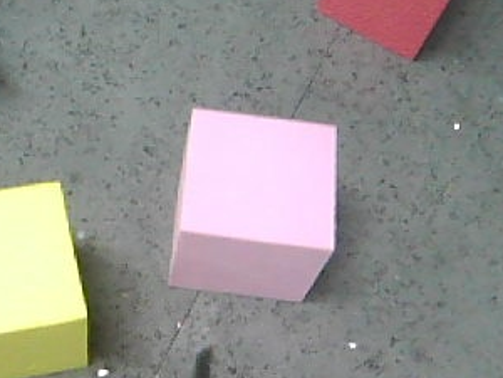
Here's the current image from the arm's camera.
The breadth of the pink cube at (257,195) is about 64 mm.
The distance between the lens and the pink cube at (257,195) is 334 mm.
